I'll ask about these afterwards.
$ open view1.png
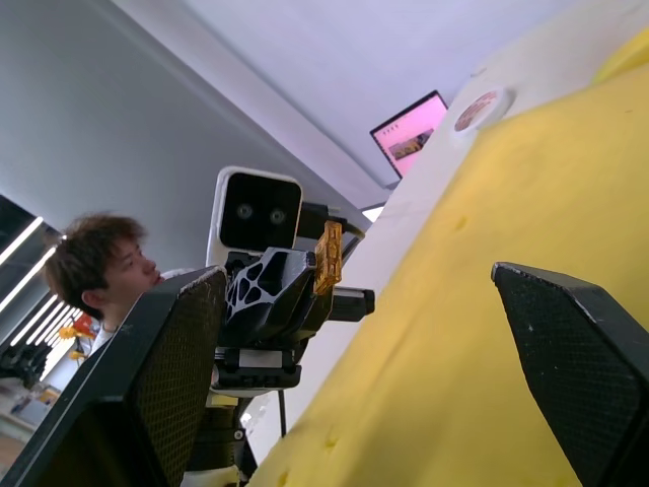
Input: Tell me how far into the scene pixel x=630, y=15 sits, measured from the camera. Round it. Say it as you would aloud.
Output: forty-five centimetres
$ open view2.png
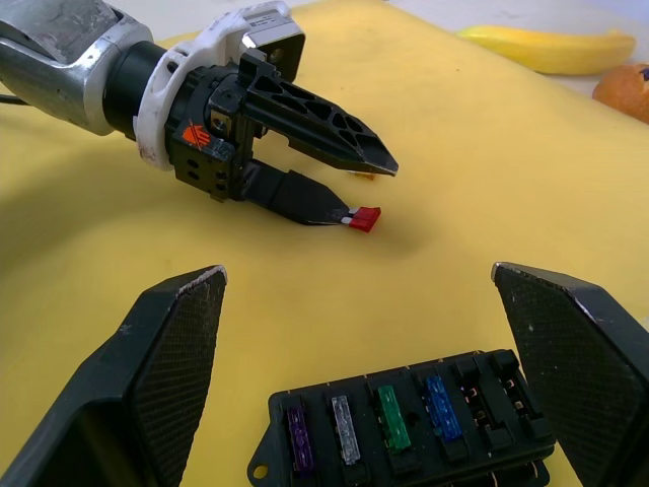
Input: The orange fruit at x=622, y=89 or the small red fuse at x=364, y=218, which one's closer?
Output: the small red fuse
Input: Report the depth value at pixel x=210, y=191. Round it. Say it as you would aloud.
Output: twenty-two centimetres
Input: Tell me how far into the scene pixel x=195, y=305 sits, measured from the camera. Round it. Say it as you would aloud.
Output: eight centimetres
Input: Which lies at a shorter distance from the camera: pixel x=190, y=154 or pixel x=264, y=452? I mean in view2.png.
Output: pixel x=264, y=452
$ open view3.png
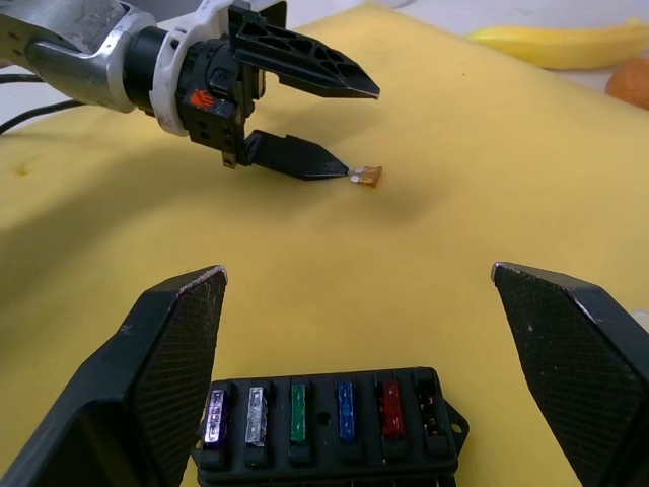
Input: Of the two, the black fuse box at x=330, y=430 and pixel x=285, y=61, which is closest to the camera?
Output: the black fuse box at x=330, y=430
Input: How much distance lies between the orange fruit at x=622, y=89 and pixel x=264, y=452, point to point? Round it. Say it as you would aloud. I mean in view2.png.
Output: forty centimetres
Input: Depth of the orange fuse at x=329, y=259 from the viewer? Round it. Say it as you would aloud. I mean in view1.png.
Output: twelve centimetres
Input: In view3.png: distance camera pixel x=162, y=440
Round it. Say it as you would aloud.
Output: seven centimetres
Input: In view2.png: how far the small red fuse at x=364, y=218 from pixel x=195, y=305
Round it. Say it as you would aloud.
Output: seventeen centimetres
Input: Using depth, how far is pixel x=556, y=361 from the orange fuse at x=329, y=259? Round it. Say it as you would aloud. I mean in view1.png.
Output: six centimetres
